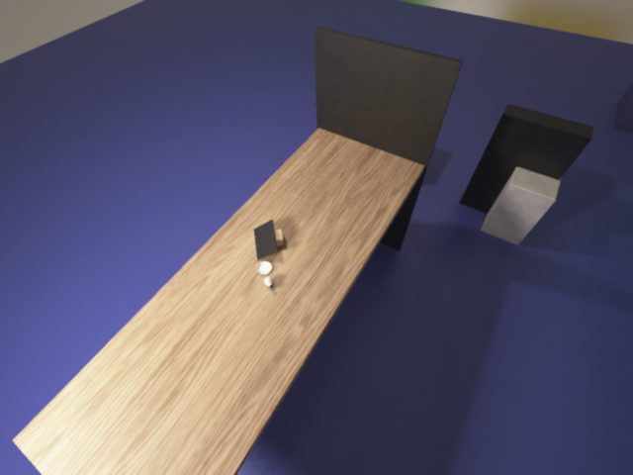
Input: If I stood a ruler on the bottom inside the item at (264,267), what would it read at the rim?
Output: Around 0.006 metres
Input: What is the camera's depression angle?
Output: Around 54°
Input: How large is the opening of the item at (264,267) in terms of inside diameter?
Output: Around 0.048 metres
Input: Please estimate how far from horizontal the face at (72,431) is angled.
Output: Around 0°
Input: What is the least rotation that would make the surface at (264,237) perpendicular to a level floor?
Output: Around 63°
